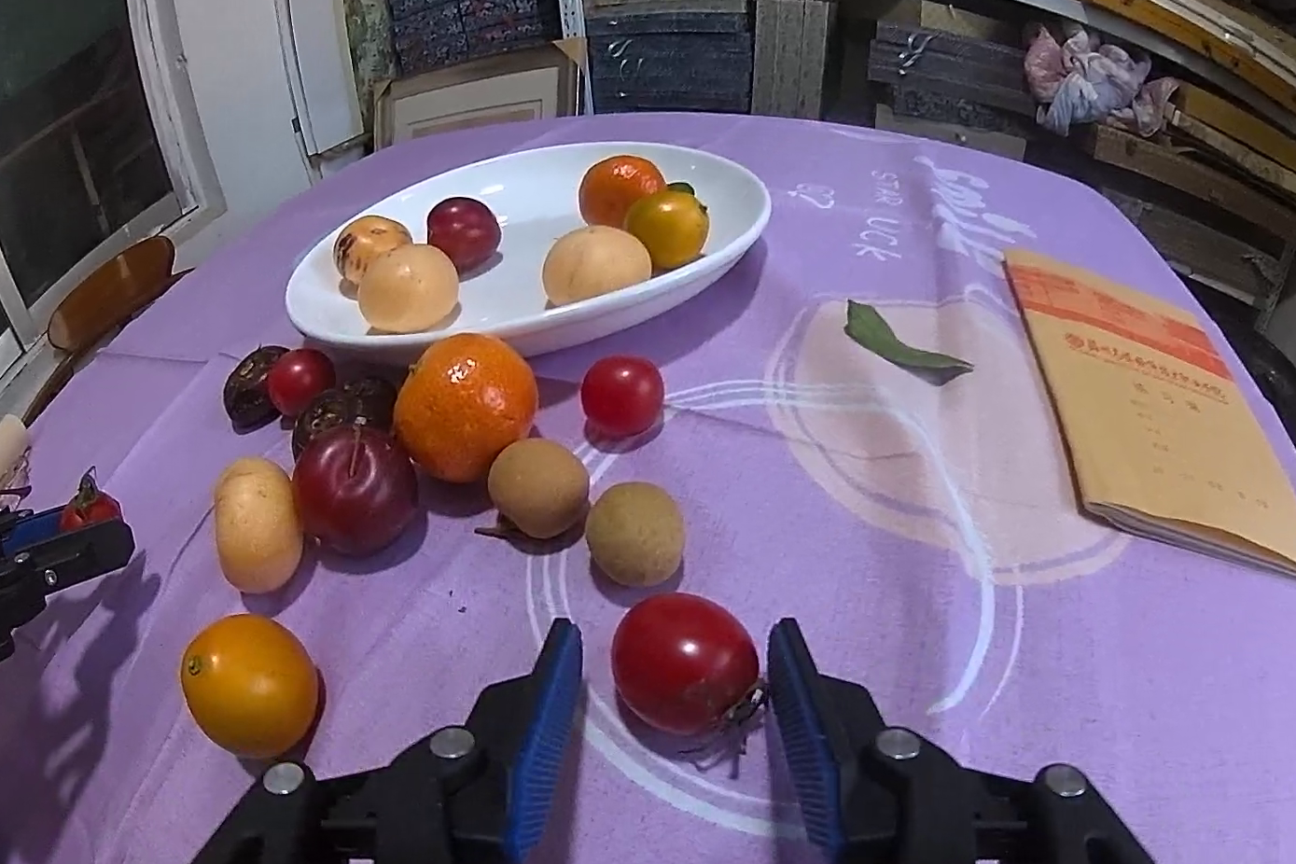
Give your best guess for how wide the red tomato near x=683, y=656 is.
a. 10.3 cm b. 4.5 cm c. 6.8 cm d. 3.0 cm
d
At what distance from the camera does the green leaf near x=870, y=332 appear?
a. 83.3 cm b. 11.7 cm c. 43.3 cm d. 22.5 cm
d
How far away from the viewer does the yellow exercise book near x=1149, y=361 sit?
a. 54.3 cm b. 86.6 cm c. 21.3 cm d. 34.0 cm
c
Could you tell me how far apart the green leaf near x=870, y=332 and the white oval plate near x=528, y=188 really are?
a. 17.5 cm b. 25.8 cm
b
